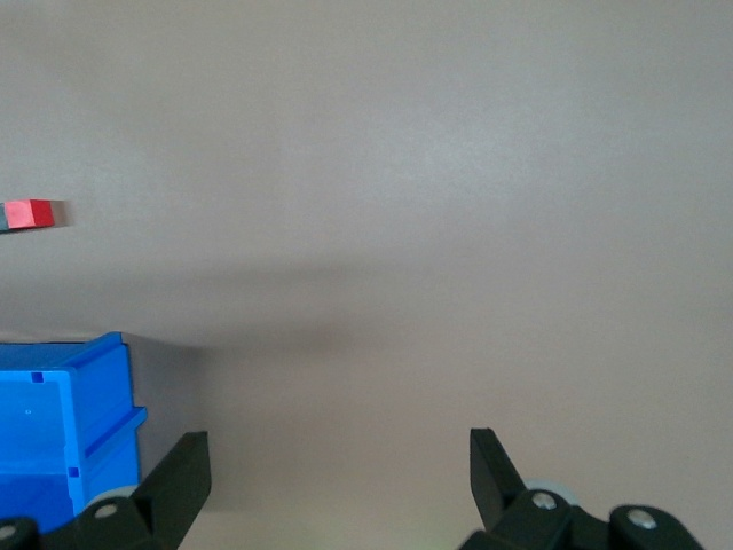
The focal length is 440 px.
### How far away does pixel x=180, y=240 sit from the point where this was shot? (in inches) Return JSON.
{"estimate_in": 24.0}

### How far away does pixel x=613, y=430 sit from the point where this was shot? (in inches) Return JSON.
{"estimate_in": 25.1}

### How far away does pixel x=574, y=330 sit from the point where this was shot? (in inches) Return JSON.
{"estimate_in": 24.2}

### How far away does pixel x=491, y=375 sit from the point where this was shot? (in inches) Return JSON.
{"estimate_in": 24.8}

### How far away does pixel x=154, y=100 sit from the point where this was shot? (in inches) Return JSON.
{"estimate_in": 22.8}

